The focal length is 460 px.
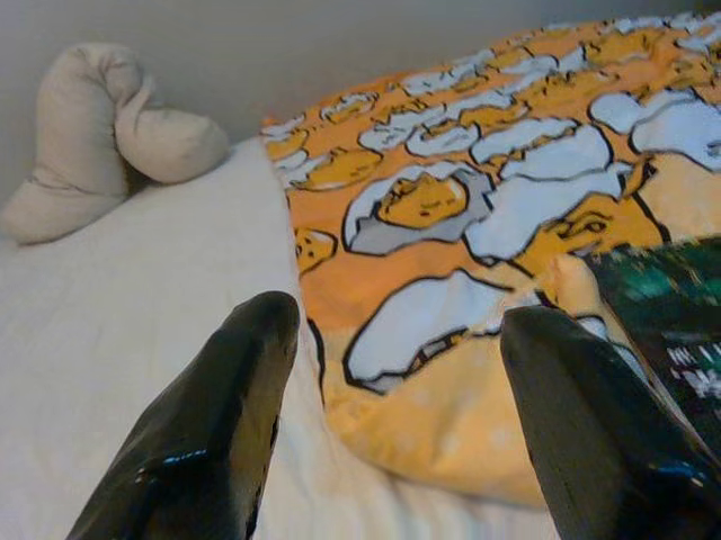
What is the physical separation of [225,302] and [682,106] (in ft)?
1.735

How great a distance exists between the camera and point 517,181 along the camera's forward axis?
48.1cm

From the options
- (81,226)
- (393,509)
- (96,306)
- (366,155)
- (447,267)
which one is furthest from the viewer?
(81,226)

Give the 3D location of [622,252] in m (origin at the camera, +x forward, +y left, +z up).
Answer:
(0.317, -0.179, 0.012)

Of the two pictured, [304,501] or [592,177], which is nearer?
[304,501]

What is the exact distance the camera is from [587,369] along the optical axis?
2.81 inches

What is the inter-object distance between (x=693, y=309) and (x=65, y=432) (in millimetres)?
472

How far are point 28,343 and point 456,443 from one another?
550 millimetres

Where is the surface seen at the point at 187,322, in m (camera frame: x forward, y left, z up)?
(0.470, 0.184, -0.055)

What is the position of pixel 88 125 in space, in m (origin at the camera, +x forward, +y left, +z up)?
(0.871, 0.533, 0.277)

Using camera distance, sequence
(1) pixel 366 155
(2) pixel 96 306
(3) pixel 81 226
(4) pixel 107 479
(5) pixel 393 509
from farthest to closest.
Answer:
1. (3) pixel 81 226
2. (1) pixel 366 155
3. (2) pixel 96 306
4. (5) pixel 393 509
5. (4) pixel 107 479

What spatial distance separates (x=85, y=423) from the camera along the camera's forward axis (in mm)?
387

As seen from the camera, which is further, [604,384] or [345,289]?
[345,289]

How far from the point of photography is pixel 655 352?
234 millimetres

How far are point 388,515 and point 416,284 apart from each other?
0.190 meters

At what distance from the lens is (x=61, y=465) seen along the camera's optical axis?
35.4cm

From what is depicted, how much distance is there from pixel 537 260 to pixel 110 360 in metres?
0.419

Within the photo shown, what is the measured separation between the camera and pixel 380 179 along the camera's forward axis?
1.965 feet

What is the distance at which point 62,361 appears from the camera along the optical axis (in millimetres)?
489

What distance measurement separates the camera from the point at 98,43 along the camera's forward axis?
2.857 ft

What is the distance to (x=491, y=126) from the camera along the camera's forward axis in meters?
0.642

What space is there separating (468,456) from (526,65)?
80.7 centimetres

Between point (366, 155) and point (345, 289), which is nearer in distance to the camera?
point (345, 289)
